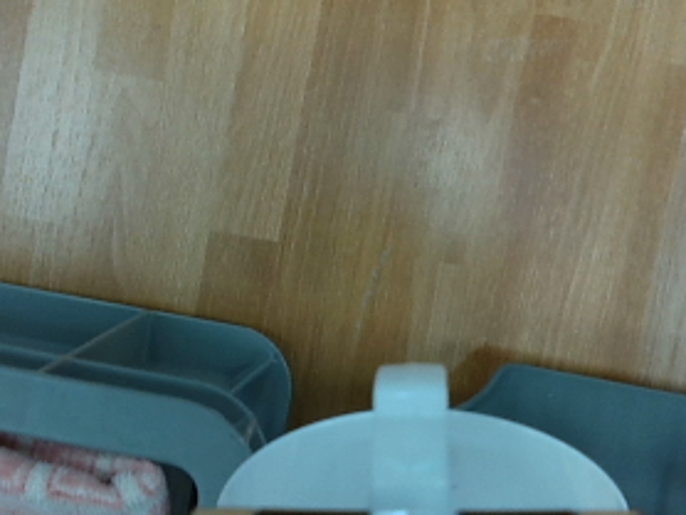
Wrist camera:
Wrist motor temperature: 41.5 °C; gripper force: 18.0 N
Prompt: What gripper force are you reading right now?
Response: My gripper force reading is 18.0 N.

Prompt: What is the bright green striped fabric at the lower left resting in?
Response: The fabric is pink and white, not green.

Prompt: Work out how far pixel (420,274) is from the camera's viewpoint. Measure in cm.
Response: 30 cm

Prompt: Where along the depth axis is pixel (595,356), counting from the camera, in cm?
Response: 30 cm

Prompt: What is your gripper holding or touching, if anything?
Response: Can't tell; no fingers are clearly visible.

Prompt: Find the distance between the table at (339,136) and the camera. Measure in cm.
Response: 30 cm

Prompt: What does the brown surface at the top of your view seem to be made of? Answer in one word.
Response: Wood

